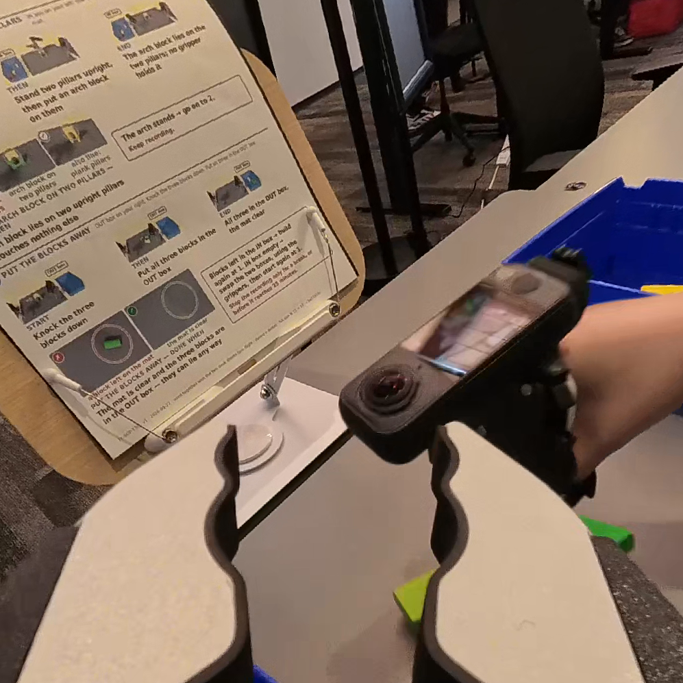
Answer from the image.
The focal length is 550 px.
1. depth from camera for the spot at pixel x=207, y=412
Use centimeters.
Approximately 43.3 centimeters.
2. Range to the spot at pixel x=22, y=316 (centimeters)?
Approximately 39.1 centimeters.
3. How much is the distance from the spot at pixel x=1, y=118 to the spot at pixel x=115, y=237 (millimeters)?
Approximately 95 millimeters.
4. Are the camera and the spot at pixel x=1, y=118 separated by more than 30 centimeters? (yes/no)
Yes.
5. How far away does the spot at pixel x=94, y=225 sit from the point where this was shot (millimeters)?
Approximately 428 millimeters.
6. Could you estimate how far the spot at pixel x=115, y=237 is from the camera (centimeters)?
Approximately 43.5 centimeters.
